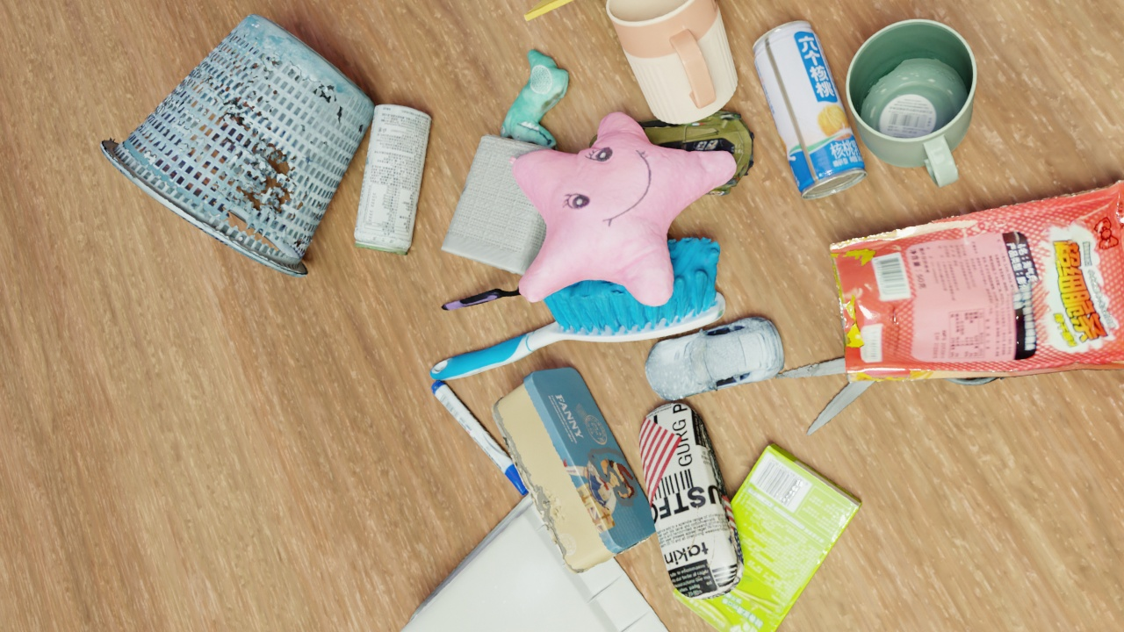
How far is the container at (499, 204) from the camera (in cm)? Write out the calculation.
Edge pixels: (526, 142), (485, 264)
Physical size across the view ≈ 11.9 cm
Size in pixels = √((526 - 485)² + (264 - 142)²) = 129 px
Focal length ≈ 810 px
Depth = focal length · physical size / size in pixels = 810 · 11.9 / 129 = 74.7 cm
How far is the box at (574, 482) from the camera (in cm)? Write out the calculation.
Edge pixels: (523, 378), (618, 554)
Physical size across the view ≈ 17.7 cm
Size in pixels = √((618 - 523)² + (554 - 378)²) = 200 px
Depth = focal length · physical size / size in pixels = 810 · 17.7 / 200 = 71.7 cm
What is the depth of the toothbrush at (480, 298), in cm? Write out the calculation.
Edge pixels: (441, 307), (516, 289)
Physical size across the view ≈ 7.2 cm
Size in pixels = √((516 - 441)² + (307 - 289)²) = 77 px
Depth = focal length · physical size / size in pixels = 810 · 7.2 / 77 = 75.7 cm
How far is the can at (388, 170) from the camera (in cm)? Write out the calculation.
Edge pixels: (404, 106), (380, 250)
Physical size across the view ≈ 15.0 cm
Size in pixels = √((404 - 380)² + (250 - 106)²) = 146 px
Depth = focal length · physical size / size in pixels = 810 · 15.0 / 146 = 83.2 cm
